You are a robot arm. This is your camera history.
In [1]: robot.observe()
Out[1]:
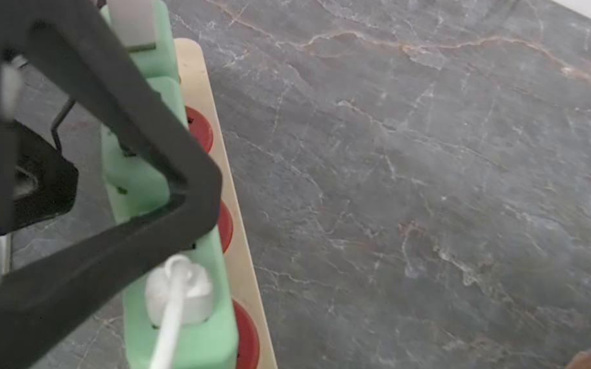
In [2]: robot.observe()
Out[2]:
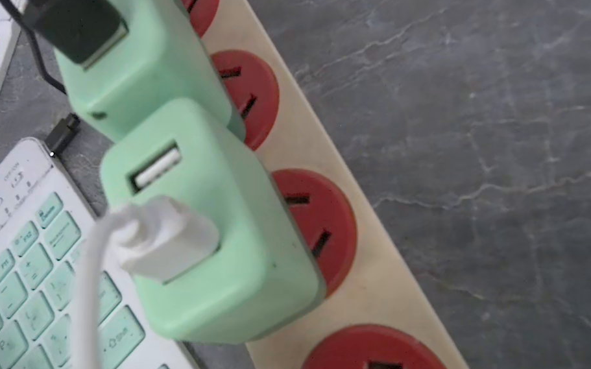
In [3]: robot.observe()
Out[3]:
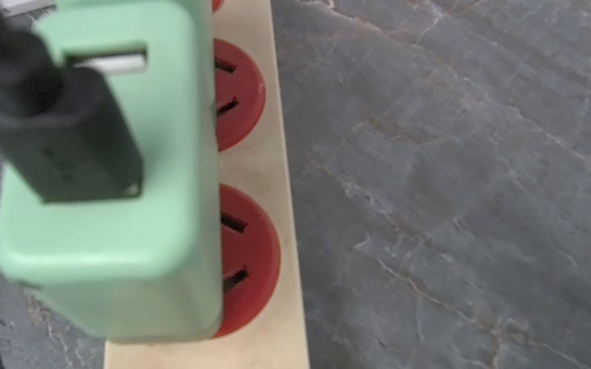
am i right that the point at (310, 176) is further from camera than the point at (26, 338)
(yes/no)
yes

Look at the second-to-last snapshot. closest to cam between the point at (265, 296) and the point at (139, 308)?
the point at (265, 296)

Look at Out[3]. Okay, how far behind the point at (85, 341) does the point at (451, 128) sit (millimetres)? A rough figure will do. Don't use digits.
fifty millimetres

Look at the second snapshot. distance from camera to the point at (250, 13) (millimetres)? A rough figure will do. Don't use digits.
one hundred forty-six millimetres

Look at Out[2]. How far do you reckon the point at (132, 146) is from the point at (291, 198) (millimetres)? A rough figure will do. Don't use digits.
fifty-one millimetres

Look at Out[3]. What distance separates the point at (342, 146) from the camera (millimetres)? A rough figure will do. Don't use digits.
one hundred fifty-five millimetres

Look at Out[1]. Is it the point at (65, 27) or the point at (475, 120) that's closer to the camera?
the point at (65, 27)

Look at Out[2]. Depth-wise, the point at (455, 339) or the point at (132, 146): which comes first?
the point at (132, 146)

